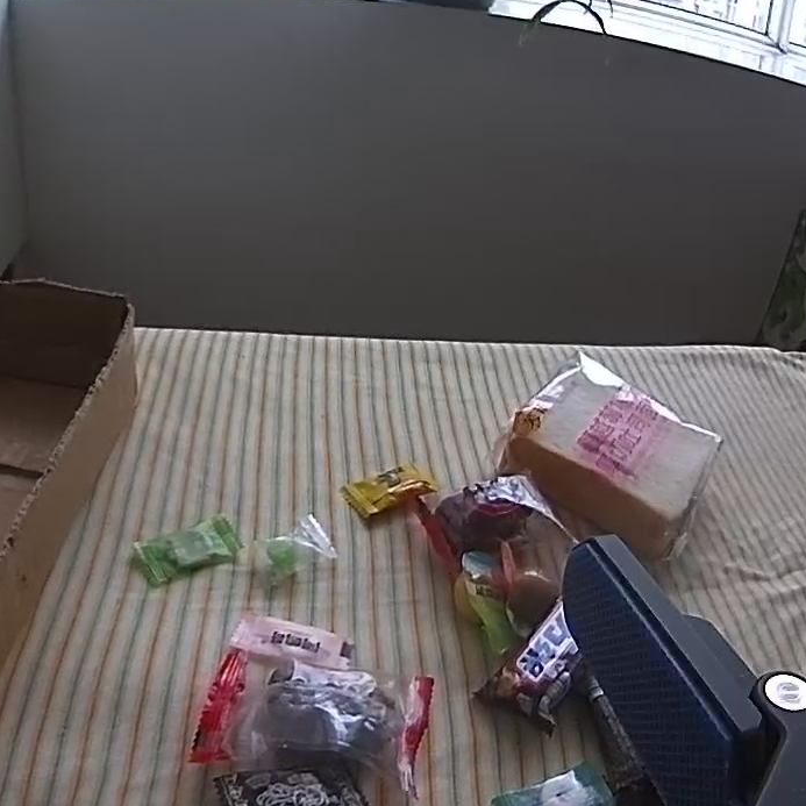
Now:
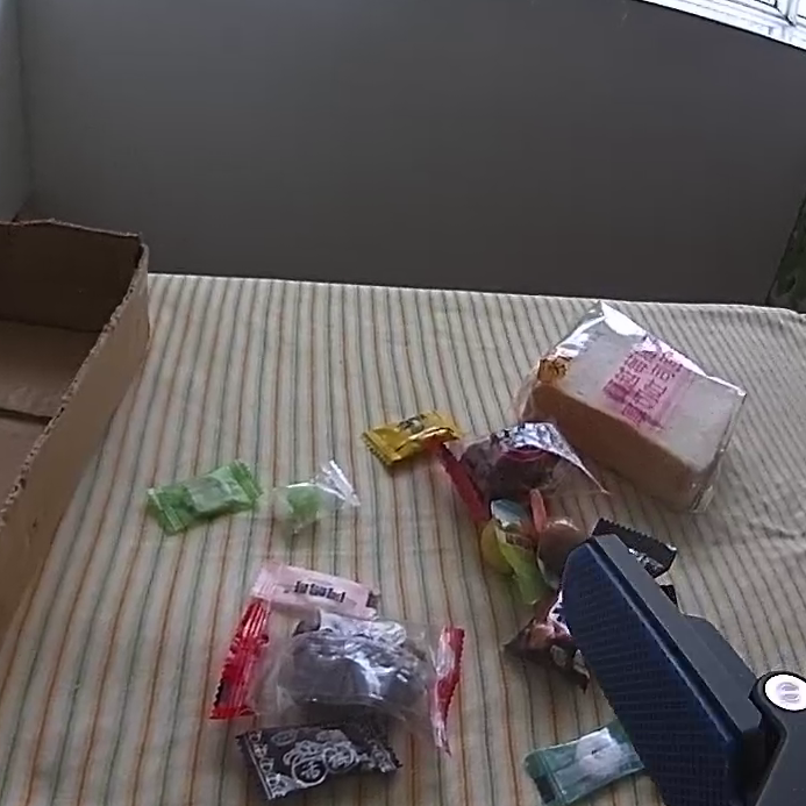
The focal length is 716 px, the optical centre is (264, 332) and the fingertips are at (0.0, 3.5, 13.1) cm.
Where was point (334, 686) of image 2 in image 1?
[304, 734]
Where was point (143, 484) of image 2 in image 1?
[129, 538]
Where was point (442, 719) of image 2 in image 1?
[410, 764]
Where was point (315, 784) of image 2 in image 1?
out of view
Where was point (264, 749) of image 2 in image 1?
[239, 791]
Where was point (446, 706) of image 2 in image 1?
[414, 752]
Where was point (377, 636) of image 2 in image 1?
[346, 686]
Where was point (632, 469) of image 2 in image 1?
[605, 518]
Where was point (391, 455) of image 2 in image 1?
[368, 508]
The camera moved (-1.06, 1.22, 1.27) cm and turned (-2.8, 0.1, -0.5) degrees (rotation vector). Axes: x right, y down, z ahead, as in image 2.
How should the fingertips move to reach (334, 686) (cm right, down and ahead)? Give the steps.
Same point in image 1: (304, 734)
Lens distortion: significant, but it mostly cancels in the depth
Without the rotation = (304, 734) rotated by (2.8, -0.1, 0.5) degrees = (298, 689)
Parallax in x = 298 - 334 = -36 px
Pixels from centre = 298 - 264 = 34 px
Depth = (focal length * move right - pixels from centre * move ahead) / parallax = (716 * (-1.06) - 34 * 1.27) / (-36) = (-758.96 - 43.18) / (-36) = -802.14 / (-36) = 22.3 cm
Right of the camera ~ 2.4 cm
Down from the camera ~ 12.1 cm
Offset = (right, down, depth) - fingertips = (2.4, 12.1, 22.3) - (0.0, 3.5, 13.1) = (2.4, 8.6, 9.2) cm
Would the fingertips close on that exact spot? no
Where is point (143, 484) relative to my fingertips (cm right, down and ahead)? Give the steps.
Same point in image 1: (129, 538)
Lens distortion: too large to triangulate
Depth by eye ~ 31.5 cm
Right of the camera ~ -5.5 cm
Down from the camera ~ 6.9 cm
Offset = (right, down, depth) - fingertips = (-5.5, 6.9, 31.5) - (0.0, 3.5, 13.1) = (-5.5, 3.4, 18.4) cm
Would the fingertips close on that exact spot? no
